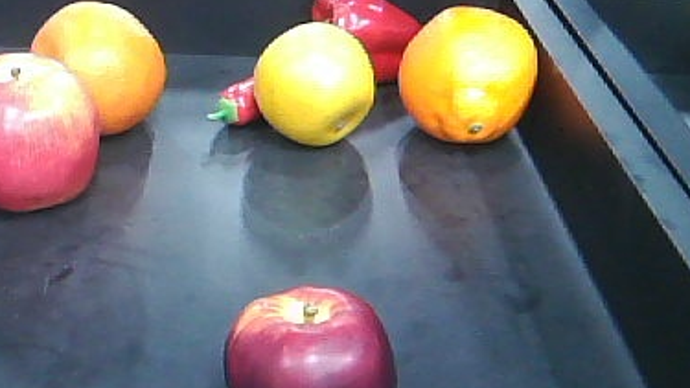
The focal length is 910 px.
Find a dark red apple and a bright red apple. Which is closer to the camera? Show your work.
Dark red apple: at (23, 136), depth ~ 53.7 cm
Bright red apple: at (308, 352), depth ~ 36.8 cm
Compare the depths: 36.8 < 53.7
Closer: bright red apple
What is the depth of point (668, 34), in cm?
76.0
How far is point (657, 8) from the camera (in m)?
0.75
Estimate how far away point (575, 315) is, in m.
0.49
